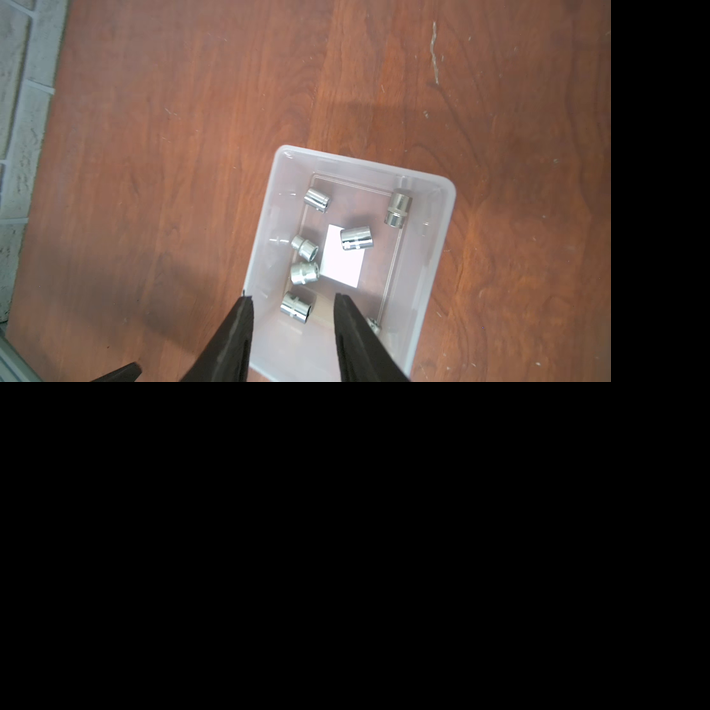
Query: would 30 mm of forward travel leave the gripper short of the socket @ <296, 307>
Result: yes
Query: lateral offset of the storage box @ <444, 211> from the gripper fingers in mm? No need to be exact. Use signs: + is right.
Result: 81
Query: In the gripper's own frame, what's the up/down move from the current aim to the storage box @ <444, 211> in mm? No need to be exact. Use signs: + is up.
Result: 24
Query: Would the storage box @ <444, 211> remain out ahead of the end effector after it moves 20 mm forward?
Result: yes
